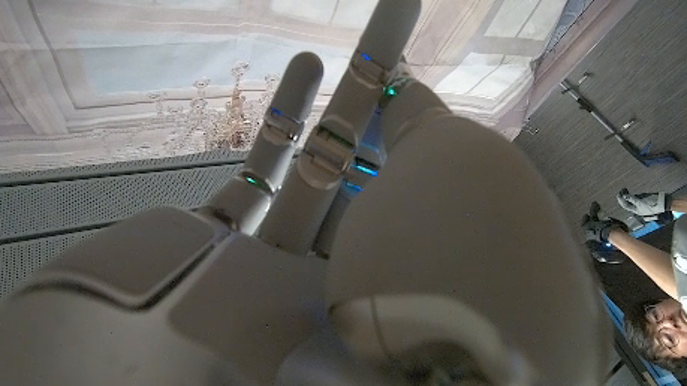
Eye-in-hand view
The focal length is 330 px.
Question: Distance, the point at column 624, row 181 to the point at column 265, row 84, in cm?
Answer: 184.2 cm

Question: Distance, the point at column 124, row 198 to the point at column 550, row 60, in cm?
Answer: 139.2 cm

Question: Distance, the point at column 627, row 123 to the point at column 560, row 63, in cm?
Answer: 108.7 cm

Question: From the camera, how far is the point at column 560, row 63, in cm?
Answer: 81.5 cm

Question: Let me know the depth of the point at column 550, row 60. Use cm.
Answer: 80.8 cm

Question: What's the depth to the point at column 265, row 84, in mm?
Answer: 504 mm

